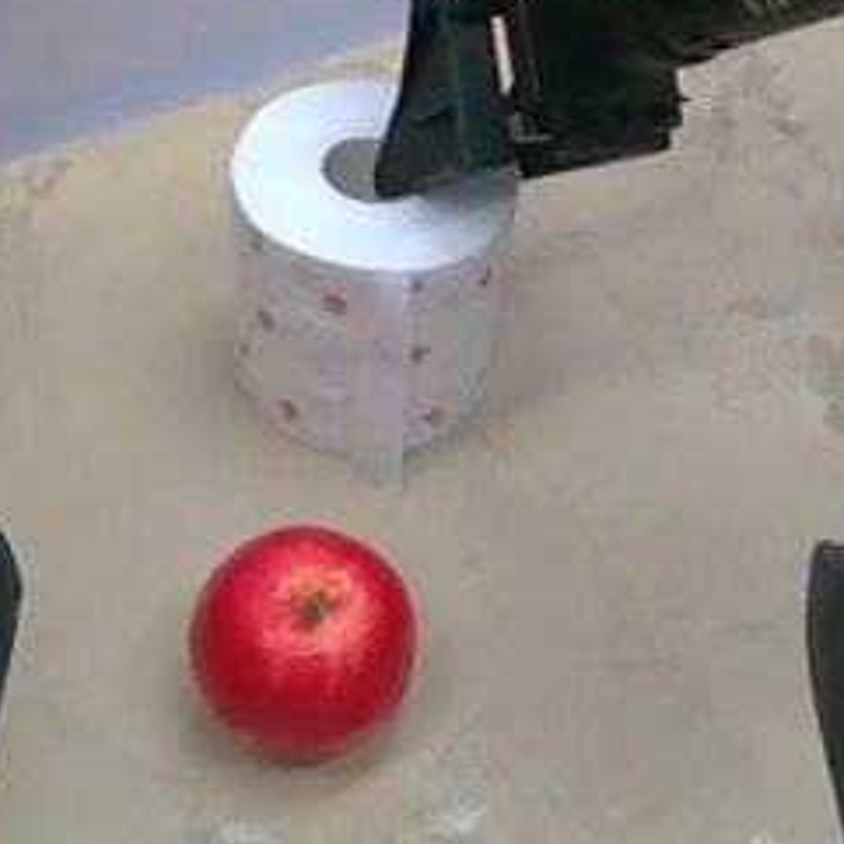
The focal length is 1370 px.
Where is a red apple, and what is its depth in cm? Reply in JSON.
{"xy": [299, 639], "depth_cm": 43.9}
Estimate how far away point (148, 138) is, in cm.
68.6
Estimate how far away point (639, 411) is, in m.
0.605
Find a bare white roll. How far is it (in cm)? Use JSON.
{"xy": [369, 295], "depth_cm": 49.9}
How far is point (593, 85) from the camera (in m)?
0.468
